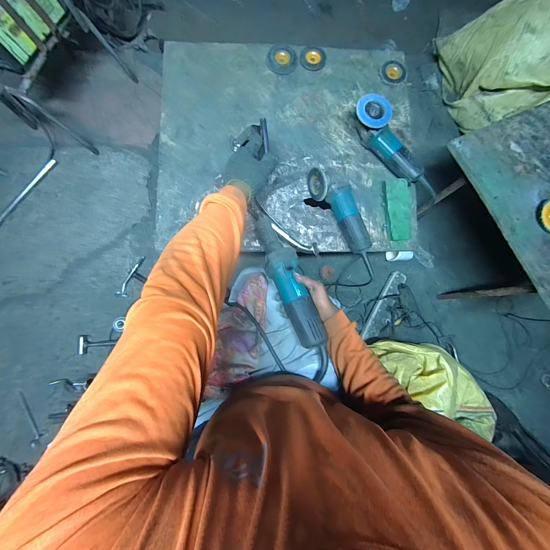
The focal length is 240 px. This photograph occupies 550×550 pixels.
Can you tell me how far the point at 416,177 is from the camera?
2.224 ft

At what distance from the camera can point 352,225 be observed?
0.645 metres

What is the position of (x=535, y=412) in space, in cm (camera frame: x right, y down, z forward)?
(111.3, 58.9, 101.9)

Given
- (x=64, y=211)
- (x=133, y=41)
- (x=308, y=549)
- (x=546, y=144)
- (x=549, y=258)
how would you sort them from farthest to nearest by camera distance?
1. (x=133, y=41)
2. (x=64, y=211)
3. (x=546, y=144)
4. (x=549, y=258)
5. (x=308, y=549)

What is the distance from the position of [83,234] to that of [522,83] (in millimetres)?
1842

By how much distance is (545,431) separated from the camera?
100.6 centimetres

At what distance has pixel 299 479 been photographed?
221mm

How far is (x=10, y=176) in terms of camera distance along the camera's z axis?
1028 millimetres

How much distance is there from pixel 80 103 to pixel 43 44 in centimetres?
29.2

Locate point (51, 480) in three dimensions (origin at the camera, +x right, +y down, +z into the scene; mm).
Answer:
(-138, 127, 147)

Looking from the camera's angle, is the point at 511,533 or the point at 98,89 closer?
the point at 511,533

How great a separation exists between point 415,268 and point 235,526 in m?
1.148

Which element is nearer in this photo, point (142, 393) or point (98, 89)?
point (142, 393)

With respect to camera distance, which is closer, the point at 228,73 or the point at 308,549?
the point at 308,549

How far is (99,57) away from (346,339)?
1.609 m

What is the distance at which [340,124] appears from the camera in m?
0.732

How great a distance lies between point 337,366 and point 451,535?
32.2 cm

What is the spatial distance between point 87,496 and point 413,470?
26.2 cm

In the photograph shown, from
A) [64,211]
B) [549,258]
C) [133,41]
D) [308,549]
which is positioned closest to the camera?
[308,549]

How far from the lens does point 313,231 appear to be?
27.56 inches

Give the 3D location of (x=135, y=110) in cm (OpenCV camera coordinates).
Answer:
(-62.9, -74.1, 107.3)

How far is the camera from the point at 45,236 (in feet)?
3.355

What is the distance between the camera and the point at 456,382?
768mm
